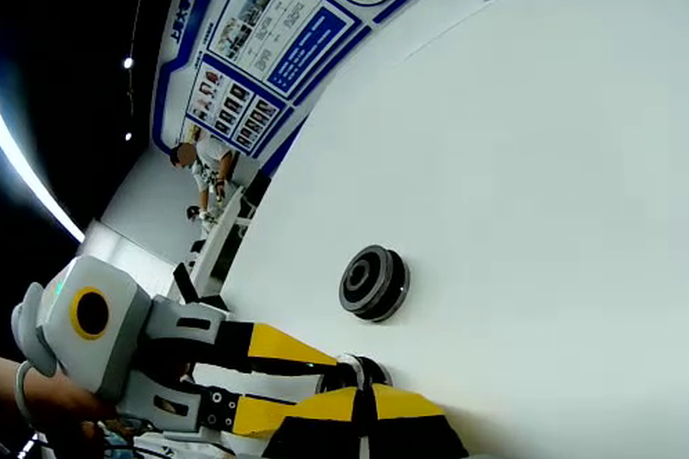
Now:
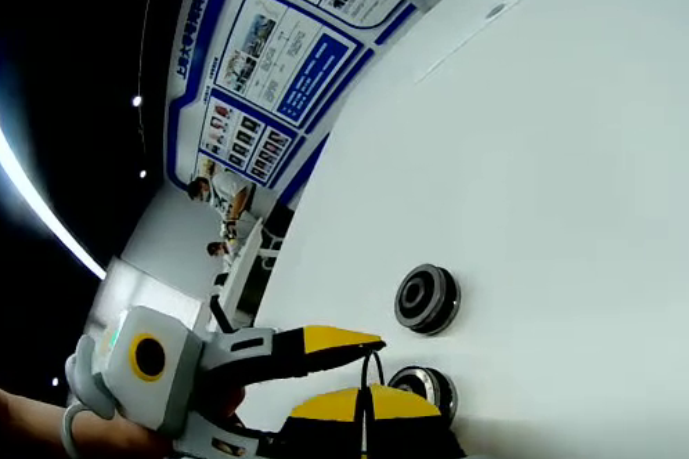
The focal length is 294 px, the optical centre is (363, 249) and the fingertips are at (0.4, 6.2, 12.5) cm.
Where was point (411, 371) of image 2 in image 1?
[345, 358]
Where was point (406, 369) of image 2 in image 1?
[340, 357]
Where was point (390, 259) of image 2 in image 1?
[344, 238]
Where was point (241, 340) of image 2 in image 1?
[189, 317]
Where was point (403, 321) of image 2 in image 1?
[346, 305]
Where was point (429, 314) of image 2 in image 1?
[372, 299]
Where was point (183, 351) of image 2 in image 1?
[129, 310]
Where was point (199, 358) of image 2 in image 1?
[146, 320]
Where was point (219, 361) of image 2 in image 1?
[164, 332]
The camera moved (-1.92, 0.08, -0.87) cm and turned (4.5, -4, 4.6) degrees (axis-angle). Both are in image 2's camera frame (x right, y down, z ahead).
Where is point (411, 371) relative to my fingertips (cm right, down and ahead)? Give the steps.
Match in image 1: (345, 358)
Lens distortion: too large to triangulate
Estimated depth ≈ 14.7 cm
Right of the camera ≈ 2.6 cm
Down from the camera ≈ 6.6 cm
Offset = (right, down, depth) − fingertips = (2.6, 6.6, 14.7) − (0.4, 6.2, 12.5) = (2.2, 0.4, 2.2) cm
Is that point where the fingertips would close? no
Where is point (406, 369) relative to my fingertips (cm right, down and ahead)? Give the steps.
Match in image 1: (340, 357)
Lens distortion: too large to triangulate
Estimated depth ≈ 15.1 cm
Right of the camera ≈ 2.3 cm
Down from the camera ≈ 6.6 cm
Offset = (right, down, depth) − fingertips = (2.3, 6.6, 15.1) − (0.4, 6.2, 12.5) = (1.9, 0.4, 2.6) cm
Is that point where the fingertips would close? no
